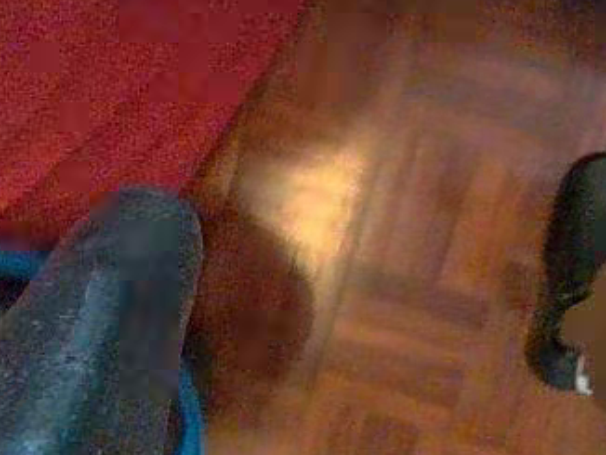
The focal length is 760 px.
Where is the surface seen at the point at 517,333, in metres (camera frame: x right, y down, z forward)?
(0.185, 0.092, 0.640)

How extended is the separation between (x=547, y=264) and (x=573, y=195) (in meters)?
0.061

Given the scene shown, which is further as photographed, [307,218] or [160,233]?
[307,218]

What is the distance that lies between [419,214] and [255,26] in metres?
0.217

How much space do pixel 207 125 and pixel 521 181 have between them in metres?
0.265

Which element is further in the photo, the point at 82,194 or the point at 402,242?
the point at 402,242

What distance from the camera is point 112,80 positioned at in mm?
417

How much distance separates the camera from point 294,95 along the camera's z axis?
0.650 metres

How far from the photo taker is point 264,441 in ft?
2.291

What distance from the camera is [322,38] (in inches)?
25.10

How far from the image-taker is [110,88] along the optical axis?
1.372 ft

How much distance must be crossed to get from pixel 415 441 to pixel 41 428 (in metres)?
0.644

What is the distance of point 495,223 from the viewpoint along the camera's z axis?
63.2cm

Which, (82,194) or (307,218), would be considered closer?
(82,194)

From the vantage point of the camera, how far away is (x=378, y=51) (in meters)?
0.631

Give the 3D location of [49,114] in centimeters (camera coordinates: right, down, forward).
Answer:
(-12.6, -5.7, 37.9)

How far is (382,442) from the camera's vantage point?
2.216 ft

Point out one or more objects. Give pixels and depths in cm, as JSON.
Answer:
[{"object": "parquet floor", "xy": [395, 431], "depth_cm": 67.2}]
